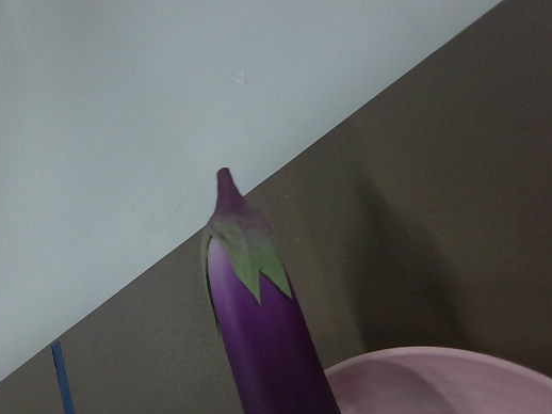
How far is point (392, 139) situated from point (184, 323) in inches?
6.82

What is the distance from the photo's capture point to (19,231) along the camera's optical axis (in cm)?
46.2

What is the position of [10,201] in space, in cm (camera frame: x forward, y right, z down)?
(48.4, -26.5, -0.6)

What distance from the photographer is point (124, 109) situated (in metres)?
0.411

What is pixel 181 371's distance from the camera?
31.0 centimetres

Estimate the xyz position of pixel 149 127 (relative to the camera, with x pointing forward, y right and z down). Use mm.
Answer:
(387, -99, -63)

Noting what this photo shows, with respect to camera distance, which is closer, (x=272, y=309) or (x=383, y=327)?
(x=272, y=309)

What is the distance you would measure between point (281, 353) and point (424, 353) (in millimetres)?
85

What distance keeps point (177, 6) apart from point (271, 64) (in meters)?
0.123

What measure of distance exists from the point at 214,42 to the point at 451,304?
0.252 m

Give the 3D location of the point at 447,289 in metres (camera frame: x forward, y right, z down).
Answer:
(0.224, 0.076, 0.037)

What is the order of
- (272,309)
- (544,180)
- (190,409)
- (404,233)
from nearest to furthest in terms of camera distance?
1. (272,309)
2. (544,180)
3. (404,233)
4. (190,409)

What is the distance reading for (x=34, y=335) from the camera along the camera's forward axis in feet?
1.347

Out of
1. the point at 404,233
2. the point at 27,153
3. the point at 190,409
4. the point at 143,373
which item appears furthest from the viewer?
the point at 27,153

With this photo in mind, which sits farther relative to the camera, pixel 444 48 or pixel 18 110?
pixel 18 110

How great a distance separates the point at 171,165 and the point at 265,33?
115 mm

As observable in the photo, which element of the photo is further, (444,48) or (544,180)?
(444,48)

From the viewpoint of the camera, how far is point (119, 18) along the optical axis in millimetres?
443

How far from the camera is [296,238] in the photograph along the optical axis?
27.6 cm

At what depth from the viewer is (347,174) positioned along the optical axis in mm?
266

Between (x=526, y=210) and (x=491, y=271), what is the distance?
30 mm

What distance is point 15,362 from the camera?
16.38 inches

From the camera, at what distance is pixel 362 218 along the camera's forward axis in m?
0.255
